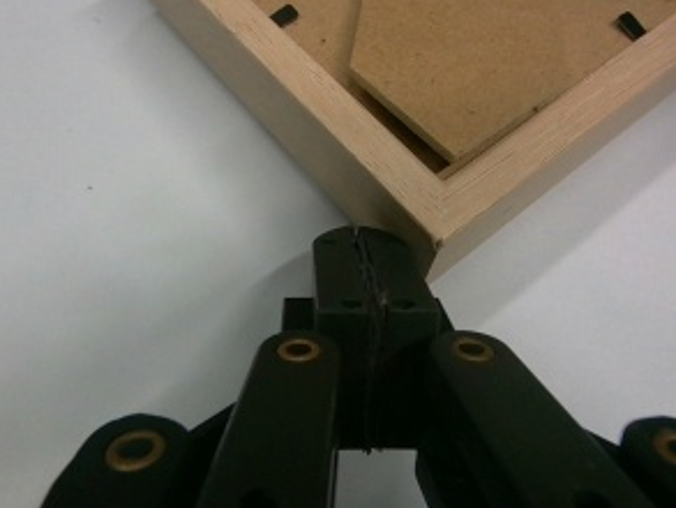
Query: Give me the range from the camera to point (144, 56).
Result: Depth: 14.3 cm.
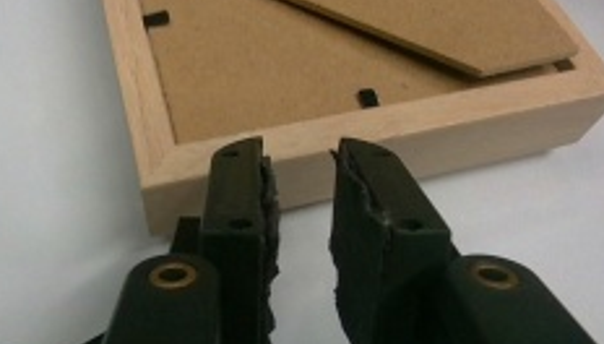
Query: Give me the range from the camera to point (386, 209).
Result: Depth: 7.9 cm.
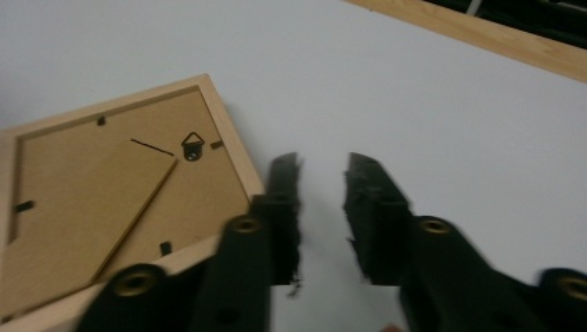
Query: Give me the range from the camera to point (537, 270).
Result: Depth: 15.3 cm.
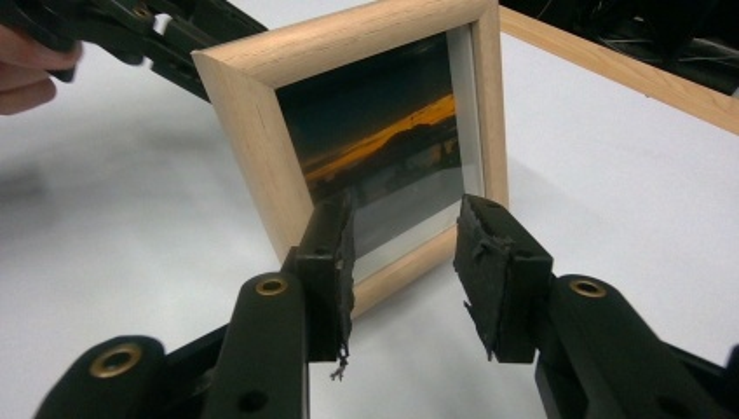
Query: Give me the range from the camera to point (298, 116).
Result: Depth: 12.8 cm.
